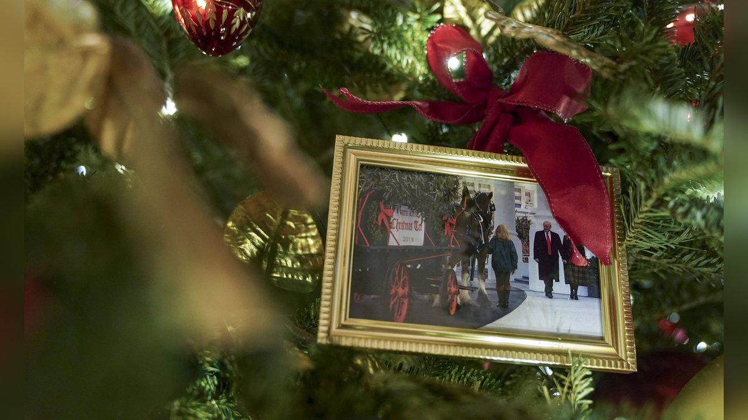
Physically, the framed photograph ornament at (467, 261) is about 0.158 meters in length.
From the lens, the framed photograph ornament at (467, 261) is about 0.332 meters away.
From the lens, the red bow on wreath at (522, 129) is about 0.353 meters away.
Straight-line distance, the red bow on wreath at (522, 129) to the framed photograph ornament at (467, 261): 0.079 meters.
